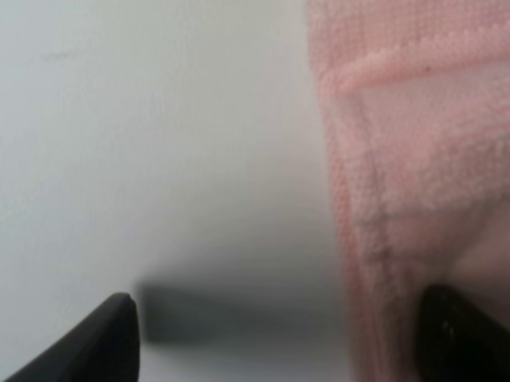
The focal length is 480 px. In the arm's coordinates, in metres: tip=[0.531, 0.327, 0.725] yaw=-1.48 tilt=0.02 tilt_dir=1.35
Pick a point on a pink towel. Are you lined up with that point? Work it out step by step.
Pink towel: pixel (413, 72)
Where the gripper would land: (272, 311)
Gap right in the image ≈ 0.028 m
Gap up in the image ≈ 0.060 m
Image right, in the arm's axes = (cos(yaw), sin(yaw)) = (cos(-1.48), sin(-1.48)) = (0.091, -0.996)
Image up, in the arm's axes = (-sin(yaw), cos(yaw)) = (0.996, 0.091)
Move = gap right · image right + gap up · image up = 0.028 · (0.091, -0.996) + 0.060 · (0.996, 0.091) = (0.062, -0.022) m
New position = tip + move = (0.531, 0.327) + (0.062, -0.022) = (0.593, 0.305) m
Distance to move = √(0.062² + (-0.022)²) = 0.066 m
Lined up (within 0.02 m)? 0.066 ≥ 0.02, so no
